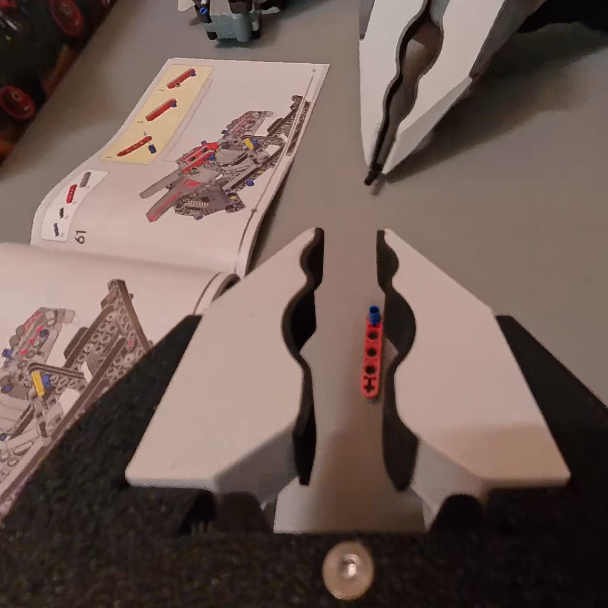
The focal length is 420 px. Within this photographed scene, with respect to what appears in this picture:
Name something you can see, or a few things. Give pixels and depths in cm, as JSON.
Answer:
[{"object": "red beam", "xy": [372, 356], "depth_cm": 18.1}, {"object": "table", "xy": [558, 266], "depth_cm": 19.6}, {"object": "open manual", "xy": [197, 151], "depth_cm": 27.5}]

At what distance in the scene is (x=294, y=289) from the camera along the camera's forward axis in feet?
0.346

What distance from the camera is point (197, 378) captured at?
84mm

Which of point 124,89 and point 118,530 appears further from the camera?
point 124,89

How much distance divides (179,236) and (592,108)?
262 mm

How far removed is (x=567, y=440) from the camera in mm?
66

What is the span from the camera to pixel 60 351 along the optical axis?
20.0cm

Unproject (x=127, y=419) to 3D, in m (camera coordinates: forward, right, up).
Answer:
(0.077, -0.029, -0.019)

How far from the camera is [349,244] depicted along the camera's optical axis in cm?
22.3

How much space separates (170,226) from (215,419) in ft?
0.587

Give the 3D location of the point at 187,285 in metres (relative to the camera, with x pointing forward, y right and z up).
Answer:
(0.199, -0.051, 0.009)

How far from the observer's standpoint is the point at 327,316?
0.671 feet

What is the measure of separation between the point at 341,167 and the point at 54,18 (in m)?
0.262

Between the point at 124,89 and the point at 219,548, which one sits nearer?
the point at 219,548

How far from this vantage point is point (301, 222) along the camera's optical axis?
0.773 feet

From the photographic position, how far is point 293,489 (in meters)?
0.171

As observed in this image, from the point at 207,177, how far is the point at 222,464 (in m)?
0.218
